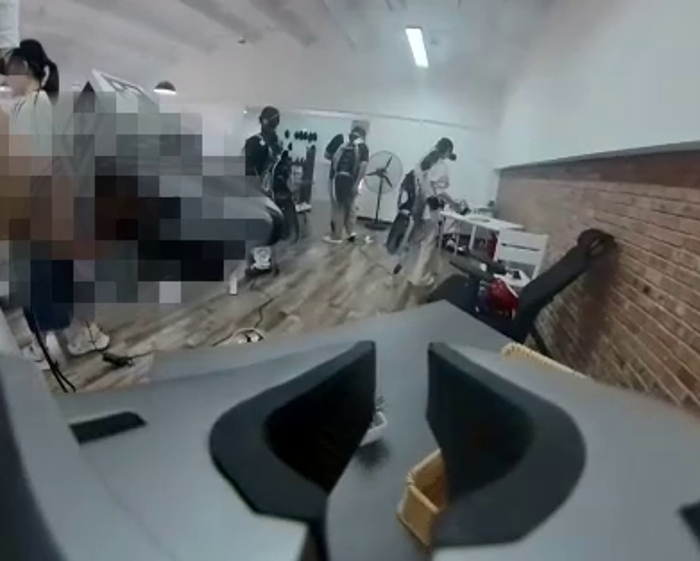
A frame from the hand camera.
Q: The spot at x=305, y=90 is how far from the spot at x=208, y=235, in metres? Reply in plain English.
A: Straight-line distance, the spot at x=208, y=235 to the spot at x=305, y=90: 5.30 meters.
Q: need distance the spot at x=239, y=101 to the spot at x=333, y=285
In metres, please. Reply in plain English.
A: The vector from the spot at x=239, y=101 to the spot at x=333, y=285 has a length of 4.17 meters.
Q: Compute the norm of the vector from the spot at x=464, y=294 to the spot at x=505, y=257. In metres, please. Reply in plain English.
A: In the real scene, the spot at x=464, y=294 and the spot at x=505, y=257 are separated by 0.54 meters, point to point.
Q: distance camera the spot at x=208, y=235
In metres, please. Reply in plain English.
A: The scene depth at the spot at x=208, y=235 is 0.17 meters.
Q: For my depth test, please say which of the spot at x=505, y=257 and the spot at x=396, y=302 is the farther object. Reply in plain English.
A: Between the spot at x=505, y=257 and the spot at x=396, y=302, the more distant from the lens is the spot at x=396, y=302.
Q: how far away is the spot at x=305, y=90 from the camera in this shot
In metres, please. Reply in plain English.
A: The spot at x=305, y=90 is at a depth of 4.18 meters.
